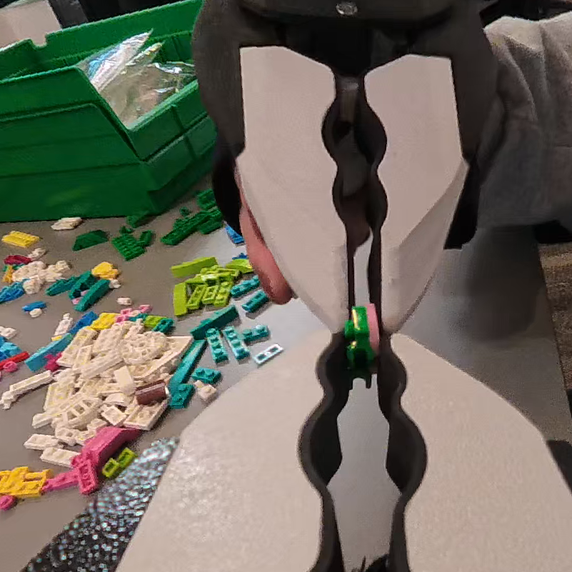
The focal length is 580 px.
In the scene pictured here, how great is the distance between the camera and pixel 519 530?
0.070 metres

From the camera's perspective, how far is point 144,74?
63.7cm

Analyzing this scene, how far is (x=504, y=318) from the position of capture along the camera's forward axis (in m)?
0.292

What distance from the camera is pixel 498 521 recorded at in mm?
72

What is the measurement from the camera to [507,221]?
0.330 meters

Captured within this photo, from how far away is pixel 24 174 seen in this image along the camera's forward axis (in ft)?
1.965

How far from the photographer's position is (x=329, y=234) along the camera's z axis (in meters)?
0.145

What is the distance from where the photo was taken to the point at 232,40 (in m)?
0.187

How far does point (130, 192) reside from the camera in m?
0.551
